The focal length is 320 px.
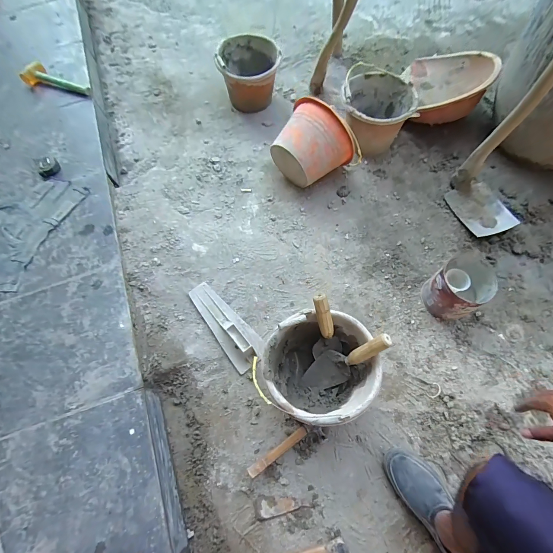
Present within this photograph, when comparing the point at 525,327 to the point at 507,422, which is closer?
the point at 507,422

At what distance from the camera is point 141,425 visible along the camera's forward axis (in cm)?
85.0

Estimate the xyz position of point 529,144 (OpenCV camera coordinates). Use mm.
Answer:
(929, -487, 1180)

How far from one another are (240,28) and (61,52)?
0.91 m

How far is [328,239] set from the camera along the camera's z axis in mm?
1151

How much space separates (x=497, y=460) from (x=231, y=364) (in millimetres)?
684

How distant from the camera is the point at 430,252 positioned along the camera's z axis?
1133 mm

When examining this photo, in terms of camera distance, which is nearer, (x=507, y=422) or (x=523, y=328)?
(x=507, y=422)

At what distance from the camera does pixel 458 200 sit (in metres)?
1.21

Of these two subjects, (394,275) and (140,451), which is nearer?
(140,451)

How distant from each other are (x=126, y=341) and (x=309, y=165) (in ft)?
2.63

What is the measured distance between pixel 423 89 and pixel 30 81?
171.9 cm

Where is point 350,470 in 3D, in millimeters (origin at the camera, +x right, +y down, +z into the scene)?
(194, 511, 846)

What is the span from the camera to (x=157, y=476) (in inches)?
31.58

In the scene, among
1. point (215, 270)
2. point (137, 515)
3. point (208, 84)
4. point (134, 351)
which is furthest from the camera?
point (208, 84)

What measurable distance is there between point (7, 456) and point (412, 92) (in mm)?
1704

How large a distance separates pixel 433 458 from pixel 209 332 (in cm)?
69.9

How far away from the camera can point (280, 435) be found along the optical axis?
894 millimetres

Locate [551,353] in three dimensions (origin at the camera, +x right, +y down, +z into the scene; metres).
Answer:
(0.829, 0.233, 0.968)

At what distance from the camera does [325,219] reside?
119.3 cm

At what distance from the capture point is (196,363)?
3.163ft

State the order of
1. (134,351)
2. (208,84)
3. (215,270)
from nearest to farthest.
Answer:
(134,351) → (215,270) → (208,84)

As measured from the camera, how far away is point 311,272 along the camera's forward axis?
3.554 feet
